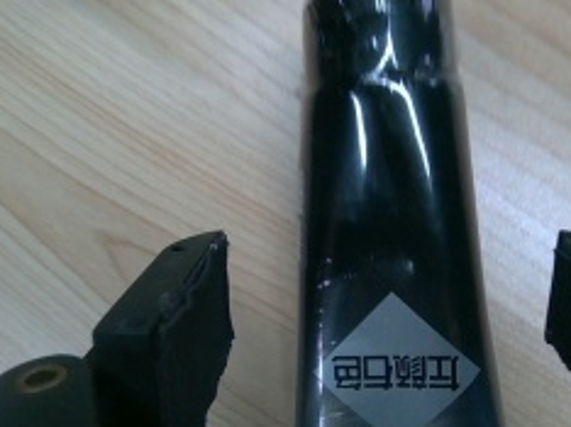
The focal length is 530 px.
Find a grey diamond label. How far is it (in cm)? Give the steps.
Location: (396, 372)
Opposite edges: (352, 334), (440, 410)
Apparent size = sqrt((440 - 352)^2 + (410 - 334)^2) = 116 px
Physical size ≈ 2.6 cm
Depth = focal length * physical size / apparent size = 530 * 2.6 / 116 = 11.9 cm
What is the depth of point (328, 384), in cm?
12.3
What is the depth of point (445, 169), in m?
0.12
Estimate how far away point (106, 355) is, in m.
0.07
